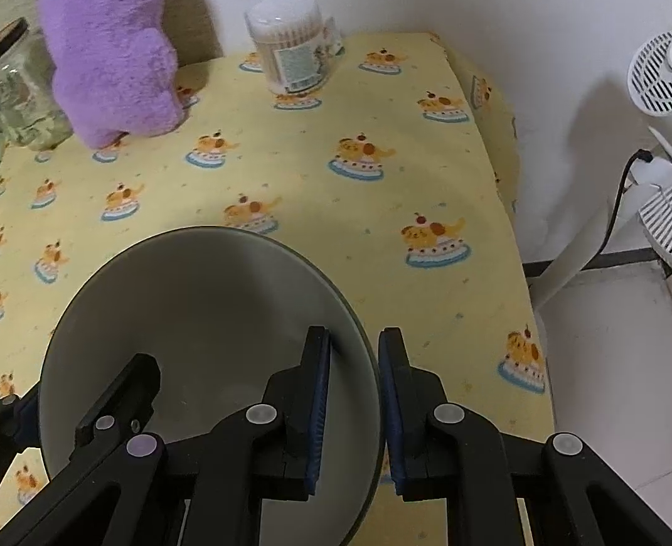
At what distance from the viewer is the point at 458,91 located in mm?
270

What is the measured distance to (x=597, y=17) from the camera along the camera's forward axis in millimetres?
273

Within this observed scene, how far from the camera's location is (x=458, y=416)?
0.251 feet

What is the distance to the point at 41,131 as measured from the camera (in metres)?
0.291

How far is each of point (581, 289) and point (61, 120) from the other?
1133 millimetres

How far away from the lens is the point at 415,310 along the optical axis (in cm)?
20.3

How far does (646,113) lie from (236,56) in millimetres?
376

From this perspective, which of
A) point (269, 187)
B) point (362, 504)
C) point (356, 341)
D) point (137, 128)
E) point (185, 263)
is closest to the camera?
point (362, 504)

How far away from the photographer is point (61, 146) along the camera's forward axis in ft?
1.034

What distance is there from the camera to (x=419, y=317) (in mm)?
201

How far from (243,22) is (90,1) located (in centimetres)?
15.8

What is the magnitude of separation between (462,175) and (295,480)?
0.216 m

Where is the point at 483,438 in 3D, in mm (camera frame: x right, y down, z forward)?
(29, 34, 69)

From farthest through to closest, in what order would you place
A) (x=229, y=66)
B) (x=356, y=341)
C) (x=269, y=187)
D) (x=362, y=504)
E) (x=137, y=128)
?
(x=229, y=66)
(x=137, y=128)
(x=269, y=187)
(x=356, y=341)
(x=362, y=504)

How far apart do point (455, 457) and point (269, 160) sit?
9.20 inches

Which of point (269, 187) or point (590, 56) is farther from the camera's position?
point (590, 56)

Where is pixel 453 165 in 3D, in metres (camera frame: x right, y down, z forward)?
(0.077, -0.069, 0.239)

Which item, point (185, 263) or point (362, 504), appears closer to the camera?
point (362, 504)

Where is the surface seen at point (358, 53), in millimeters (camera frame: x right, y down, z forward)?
(19, -194, 303)

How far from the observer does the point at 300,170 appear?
0.826 ft

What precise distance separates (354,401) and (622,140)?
578 mm

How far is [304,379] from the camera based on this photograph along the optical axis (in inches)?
3.56

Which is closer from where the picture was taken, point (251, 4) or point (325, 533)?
point (325, 533)
